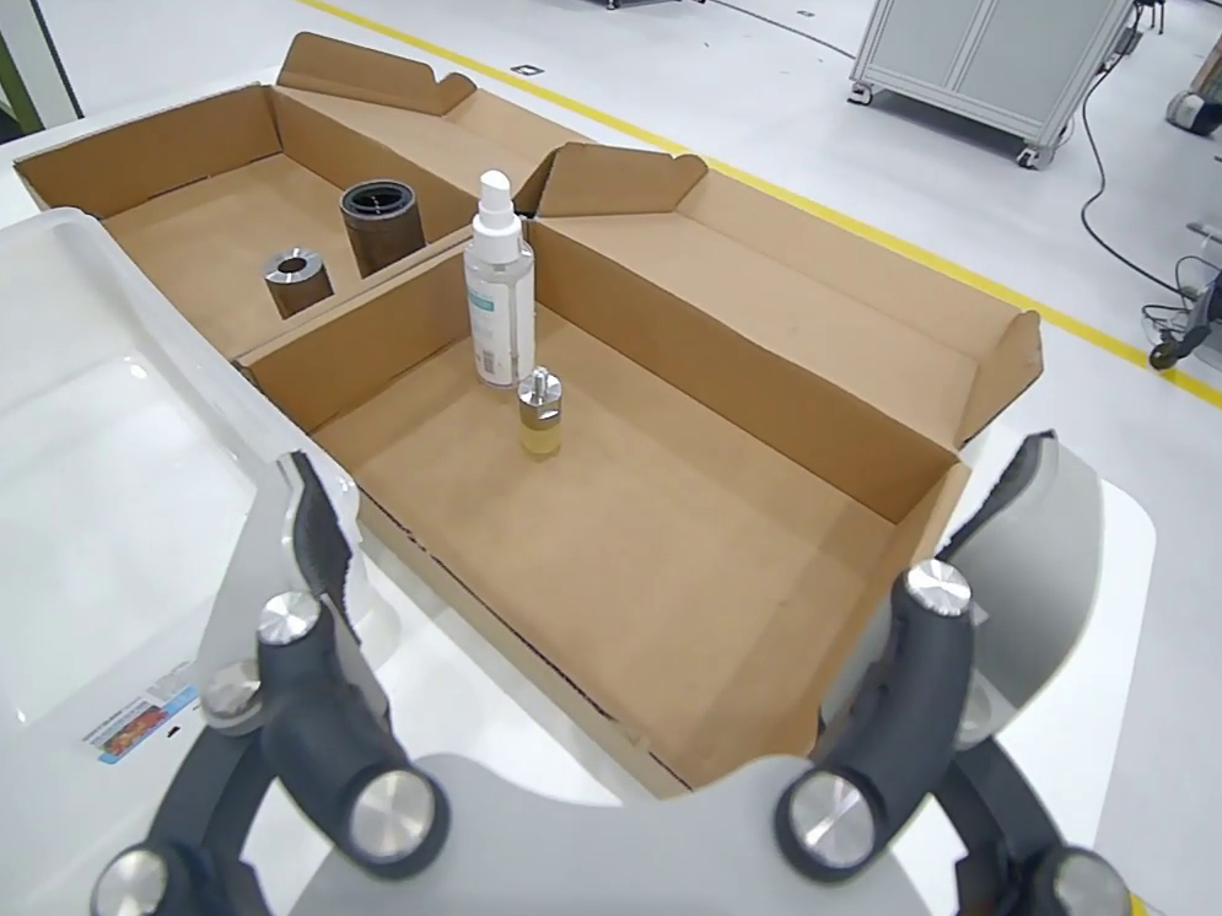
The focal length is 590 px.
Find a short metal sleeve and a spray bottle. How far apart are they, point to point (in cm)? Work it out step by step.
Short metal sleeve: at (297, 281), depth ≈ 37.3 cm
Spray bottle: at (500, 281), depth ≈ 33.3 cm
Gap in the image plane ≈ 14.0 cm
Depth gap = 37.3 − 33.3 = 4.0 cm
Straight-line distance = √(gap in the image plane² + depth gap²) = √(14.0² + 4.0²) = 14.6 cm
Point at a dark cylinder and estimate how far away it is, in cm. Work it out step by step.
Pixel: (376, 227)
Edges: (347, 234), (419, 213)
Size in the image = √((419 − 347)² + (234 − 213)²) = 75 px
Real size ≈ 5.0 cm
Depth = focal length × real size / size in the image = 590 × 5.0 / 75 = 39.3 cm
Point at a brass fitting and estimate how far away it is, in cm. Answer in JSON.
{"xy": [540, 415], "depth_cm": 34.1}
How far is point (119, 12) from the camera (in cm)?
248.1
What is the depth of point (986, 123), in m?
2.581
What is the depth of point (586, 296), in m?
0.427
